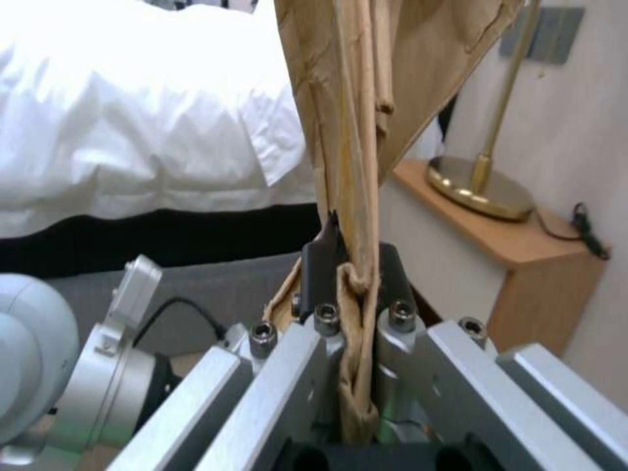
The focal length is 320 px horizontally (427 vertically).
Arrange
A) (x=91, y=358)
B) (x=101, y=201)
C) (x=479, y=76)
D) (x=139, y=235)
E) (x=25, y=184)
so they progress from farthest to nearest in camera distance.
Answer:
(x=479, y=76)
(x=139, y=235)
(x=101, y=201)
(x=25, y=184)
(x=91, y=358)

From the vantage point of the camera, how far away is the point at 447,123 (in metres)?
1.021

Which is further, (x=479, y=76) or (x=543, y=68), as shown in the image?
(x=479, y=76)

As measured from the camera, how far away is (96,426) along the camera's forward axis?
0.252 meters

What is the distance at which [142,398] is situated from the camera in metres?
0.268

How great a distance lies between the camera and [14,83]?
49.0 cm

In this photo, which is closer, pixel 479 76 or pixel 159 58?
pixel 159 58

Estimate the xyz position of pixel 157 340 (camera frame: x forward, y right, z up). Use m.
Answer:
(0.763, -0.379, -0.191)

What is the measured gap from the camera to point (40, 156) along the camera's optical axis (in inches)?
20.13

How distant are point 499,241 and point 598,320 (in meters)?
0.346

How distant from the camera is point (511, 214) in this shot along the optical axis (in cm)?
63.8

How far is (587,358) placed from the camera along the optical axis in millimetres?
715

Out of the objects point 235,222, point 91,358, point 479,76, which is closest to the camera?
point 91,358

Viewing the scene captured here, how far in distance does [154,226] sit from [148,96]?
0.693 feet

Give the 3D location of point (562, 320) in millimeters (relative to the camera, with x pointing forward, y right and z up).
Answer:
(680, 530, -138)

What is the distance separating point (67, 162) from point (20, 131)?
0.213ft

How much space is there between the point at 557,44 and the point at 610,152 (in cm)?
23.5

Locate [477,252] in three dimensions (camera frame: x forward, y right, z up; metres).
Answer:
(0.578, 0.294, -0.024)

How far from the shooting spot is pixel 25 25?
0.513m

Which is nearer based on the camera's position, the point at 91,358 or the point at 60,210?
the point at 91,358

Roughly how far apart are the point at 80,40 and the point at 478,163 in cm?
78.8

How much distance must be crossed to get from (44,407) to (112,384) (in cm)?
4.5

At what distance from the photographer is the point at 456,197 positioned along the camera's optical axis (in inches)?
26.08
